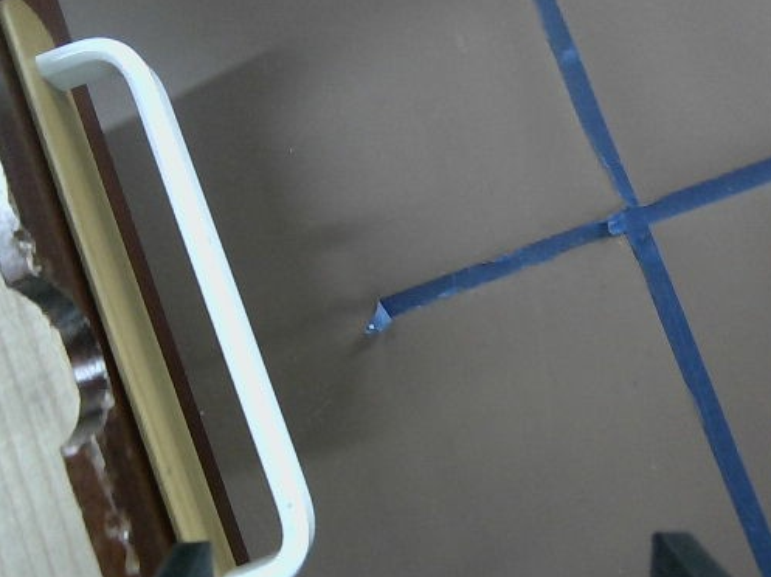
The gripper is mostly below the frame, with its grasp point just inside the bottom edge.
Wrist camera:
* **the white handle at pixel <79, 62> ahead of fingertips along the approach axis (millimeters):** 57
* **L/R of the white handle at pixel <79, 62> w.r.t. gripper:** left
